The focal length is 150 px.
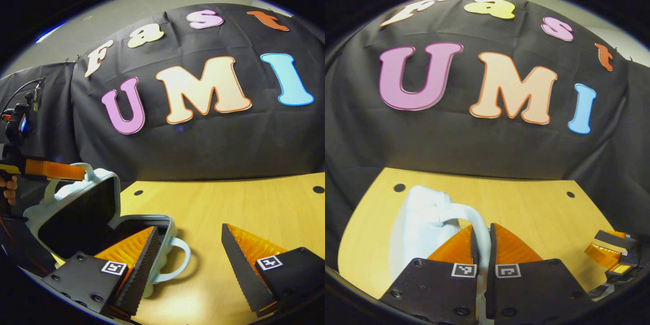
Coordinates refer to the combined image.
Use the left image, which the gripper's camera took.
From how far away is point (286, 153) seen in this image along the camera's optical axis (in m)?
0.449

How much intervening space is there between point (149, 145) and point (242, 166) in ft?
1.534

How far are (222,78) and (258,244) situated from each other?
2.101ft

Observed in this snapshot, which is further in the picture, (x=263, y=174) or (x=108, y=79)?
(x=108, y=79)

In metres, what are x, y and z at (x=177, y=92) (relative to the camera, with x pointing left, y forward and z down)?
(-0.056, 0.573, -0.353)

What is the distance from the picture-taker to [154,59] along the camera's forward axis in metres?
0.558

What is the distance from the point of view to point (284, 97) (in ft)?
1.193

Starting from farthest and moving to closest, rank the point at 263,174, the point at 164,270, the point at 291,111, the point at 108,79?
1. the point at 108,79
2. the point at 263,174
3. the point at 291,111
4. the point at 164,270

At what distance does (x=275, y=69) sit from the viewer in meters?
0.333

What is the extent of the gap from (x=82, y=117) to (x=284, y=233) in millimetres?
1277

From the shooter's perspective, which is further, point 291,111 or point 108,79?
point 108,79

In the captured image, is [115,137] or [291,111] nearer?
[291,111]

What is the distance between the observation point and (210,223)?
16.22 inches

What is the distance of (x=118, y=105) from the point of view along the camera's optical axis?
723 millimetres

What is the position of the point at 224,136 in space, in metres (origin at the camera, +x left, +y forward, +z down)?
(-0.257, 0.555, -0.123)

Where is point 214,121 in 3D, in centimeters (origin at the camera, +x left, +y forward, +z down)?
(-20.8, 55.2, -19.5)

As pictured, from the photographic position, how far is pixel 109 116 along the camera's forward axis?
2.541ft

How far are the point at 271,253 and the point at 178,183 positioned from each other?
0.687 m

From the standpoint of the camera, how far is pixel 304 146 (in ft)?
1.274

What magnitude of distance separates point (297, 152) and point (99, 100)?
1.109 m

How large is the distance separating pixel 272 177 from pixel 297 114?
344 mm

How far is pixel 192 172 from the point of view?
70.0 cm

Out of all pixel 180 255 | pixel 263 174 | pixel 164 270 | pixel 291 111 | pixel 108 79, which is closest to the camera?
pixel 164 270
